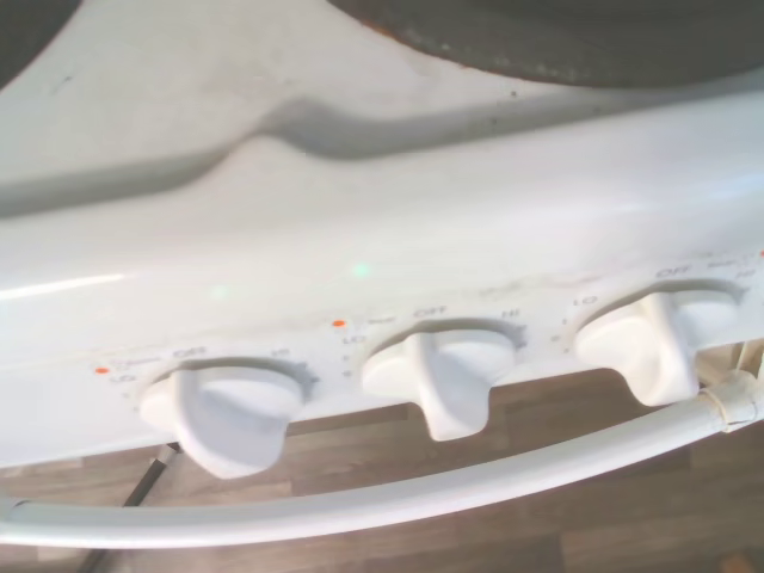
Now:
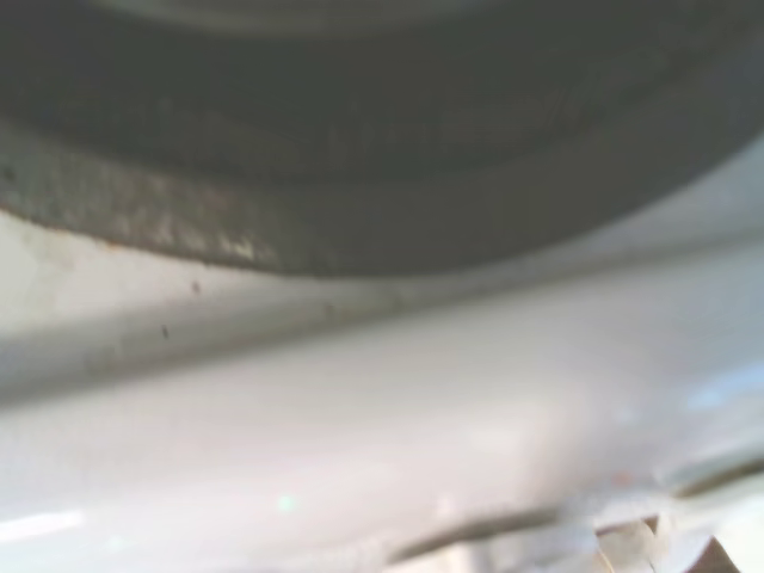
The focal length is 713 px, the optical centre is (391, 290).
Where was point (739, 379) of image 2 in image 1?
out of view
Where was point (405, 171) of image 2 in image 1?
[656, 18]
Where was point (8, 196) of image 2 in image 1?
[409, 31]
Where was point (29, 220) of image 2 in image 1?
[416, 48]
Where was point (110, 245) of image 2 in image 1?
[463, 67]
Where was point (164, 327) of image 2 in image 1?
[493, 118]
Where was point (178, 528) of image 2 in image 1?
[510, 233]
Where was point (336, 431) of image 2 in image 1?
[612, 175]
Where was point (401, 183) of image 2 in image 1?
[654, 25]
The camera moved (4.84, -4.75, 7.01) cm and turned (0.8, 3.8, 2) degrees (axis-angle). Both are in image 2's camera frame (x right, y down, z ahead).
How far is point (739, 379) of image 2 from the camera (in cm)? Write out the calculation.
In image 1: out of view, so can't triangulate
Estimated depth: about 11.4 cm
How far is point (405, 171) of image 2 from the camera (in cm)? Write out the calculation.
In image 1: (656, 18)
Lens distortion: small
With the camera's turn undone = (656, 18) rotated by (-0.8, -3.8, -2) degrees = (593, 27)
Disparity in x = 593 - 405 = 188 px
Pixels from centre = 593 - 391 = 202 px
Depth = (focal length * move right - pixels from centre * move ahead) / disparity = (713 * 4.84 - 202 * 7.01) / 188 = (3450.92 - 1416.02) / 188 = 2034.9 / 188 = 10.8 cm
